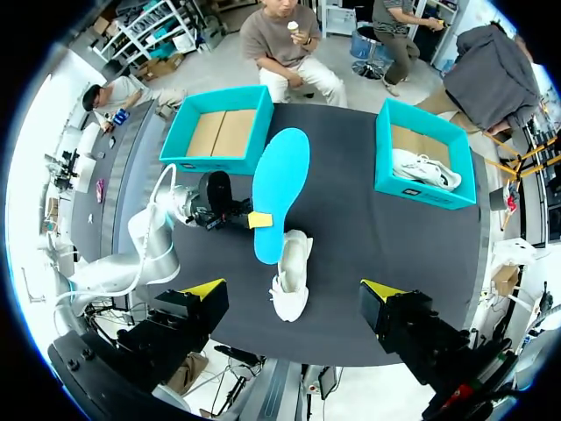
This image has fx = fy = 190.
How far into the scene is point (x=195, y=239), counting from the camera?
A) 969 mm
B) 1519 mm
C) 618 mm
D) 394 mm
C

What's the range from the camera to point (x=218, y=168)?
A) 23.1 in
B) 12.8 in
A

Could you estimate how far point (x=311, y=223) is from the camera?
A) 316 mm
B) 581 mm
B

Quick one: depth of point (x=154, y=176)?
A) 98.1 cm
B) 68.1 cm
B

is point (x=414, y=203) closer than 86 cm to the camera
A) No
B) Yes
B

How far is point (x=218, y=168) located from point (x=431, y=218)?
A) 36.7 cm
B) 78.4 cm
B

